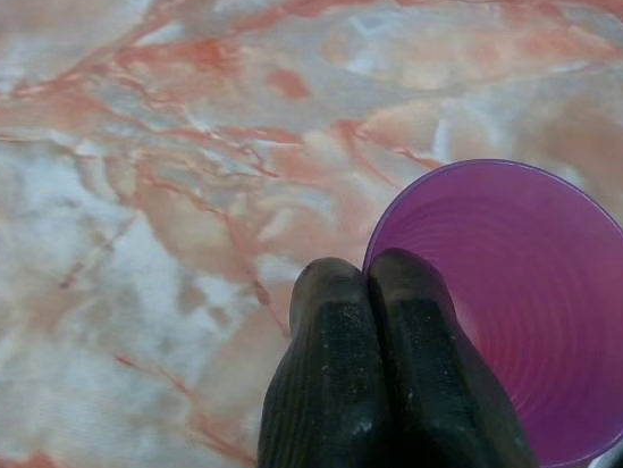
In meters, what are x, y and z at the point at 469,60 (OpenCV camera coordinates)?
(0.100, -0.110, 0.293)

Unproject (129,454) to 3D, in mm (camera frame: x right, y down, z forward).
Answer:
(-67, 82, 172)

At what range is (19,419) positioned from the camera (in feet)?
0.58

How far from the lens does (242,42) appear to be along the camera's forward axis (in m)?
0.29

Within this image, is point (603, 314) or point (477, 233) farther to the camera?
point (477, 233)

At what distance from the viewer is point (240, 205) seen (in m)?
0.23

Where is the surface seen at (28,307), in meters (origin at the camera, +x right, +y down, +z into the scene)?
(-0.118, 0.031, 0.198)

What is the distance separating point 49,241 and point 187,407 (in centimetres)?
10.1

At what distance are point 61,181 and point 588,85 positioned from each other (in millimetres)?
310

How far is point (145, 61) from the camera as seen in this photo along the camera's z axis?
0.28 meters

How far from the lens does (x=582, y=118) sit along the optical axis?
0.27 m

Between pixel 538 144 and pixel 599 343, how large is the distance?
6.52 inches

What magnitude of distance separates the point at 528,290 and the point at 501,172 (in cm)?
4.4

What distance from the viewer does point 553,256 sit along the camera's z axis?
13.9 cm

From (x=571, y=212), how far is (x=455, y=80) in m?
0.18

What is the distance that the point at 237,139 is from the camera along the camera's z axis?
250mm

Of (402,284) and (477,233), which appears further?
(477,233)

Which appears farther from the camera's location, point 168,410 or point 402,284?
point 168,410

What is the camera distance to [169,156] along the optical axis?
242 mm

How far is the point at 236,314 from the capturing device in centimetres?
20.1

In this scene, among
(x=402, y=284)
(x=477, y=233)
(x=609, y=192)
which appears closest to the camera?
(x=402, y=284)

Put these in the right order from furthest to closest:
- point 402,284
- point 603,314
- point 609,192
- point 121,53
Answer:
point 121,53
point 609,192
point 603,314
point 402,284
